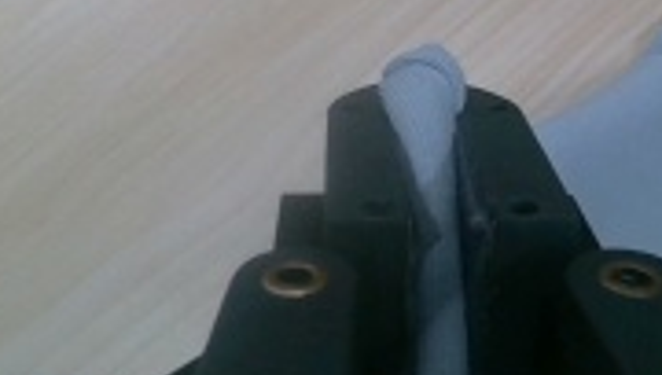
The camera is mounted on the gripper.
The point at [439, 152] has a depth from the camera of 9.7 centimeters.
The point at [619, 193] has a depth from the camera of 27.8 centimeters.
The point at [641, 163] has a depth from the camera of 28.2 centimeters.
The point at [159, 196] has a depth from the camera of 28.2 centimeters.
